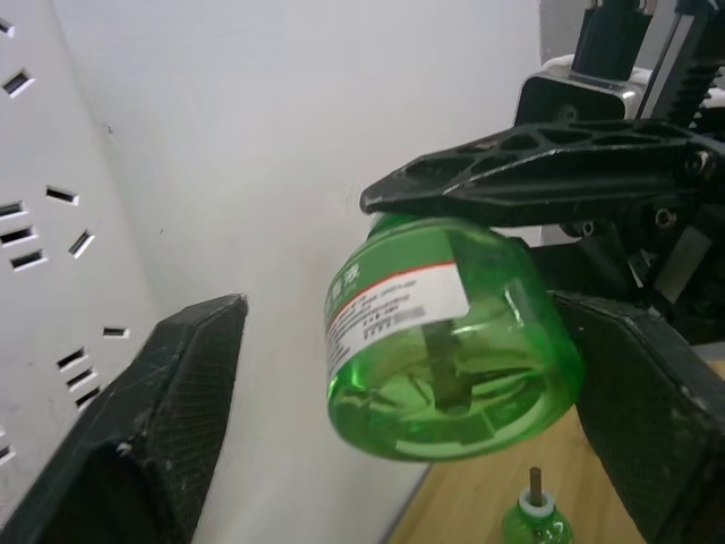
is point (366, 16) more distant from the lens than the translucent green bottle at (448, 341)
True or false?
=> true
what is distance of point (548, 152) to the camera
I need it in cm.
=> about 9.4 centimetres
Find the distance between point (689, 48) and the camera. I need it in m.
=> about 0.114 metres
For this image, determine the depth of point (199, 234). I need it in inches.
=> about 7.5 inches
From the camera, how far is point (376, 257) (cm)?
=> about 8.8 centimetres
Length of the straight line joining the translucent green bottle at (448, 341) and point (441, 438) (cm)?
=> about 2.6 centimetres
